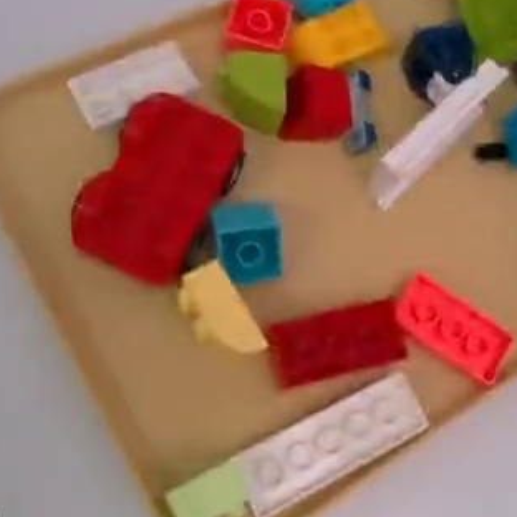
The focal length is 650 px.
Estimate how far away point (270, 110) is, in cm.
34.1
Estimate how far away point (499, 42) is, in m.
0.37
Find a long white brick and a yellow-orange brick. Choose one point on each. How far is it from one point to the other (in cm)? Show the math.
Long white brick: at (333, 444), depth ≈ 31.3 cm
Yellow-orange brick: at (338, 35), depth ≈ 37.1 cm
Gap in the image plane ≈ 21.9 cm
Depth gap = 37.1 − 31.3 = 5.8 cm
Straight-line distance = √(gap in the image plane² + depth gap²) = √(21.9² + 5.8²) = 22.7 cm
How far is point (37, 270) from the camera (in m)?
0.32
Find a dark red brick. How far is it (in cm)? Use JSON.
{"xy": [337, 343], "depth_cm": 31.7}
